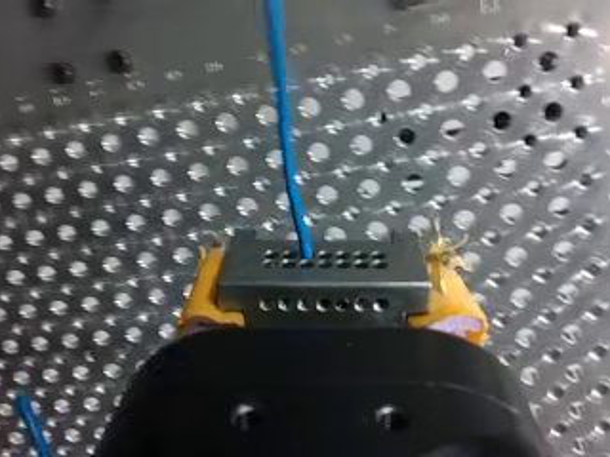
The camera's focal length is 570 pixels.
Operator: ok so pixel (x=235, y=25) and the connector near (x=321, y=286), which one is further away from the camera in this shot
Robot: pixel (x=235, y=25)
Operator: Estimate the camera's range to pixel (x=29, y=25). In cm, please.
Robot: about 27.3 centimeters
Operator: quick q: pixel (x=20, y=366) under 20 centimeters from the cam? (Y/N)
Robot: N
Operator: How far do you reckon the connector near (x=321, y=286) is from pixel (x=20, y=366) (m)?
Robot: about 0.288 meters
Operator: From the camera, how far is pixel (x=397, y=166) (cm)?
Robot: about 25.5 centimeters
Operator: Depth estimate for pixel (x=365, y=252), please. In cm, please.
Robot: about 12.3 centimeters
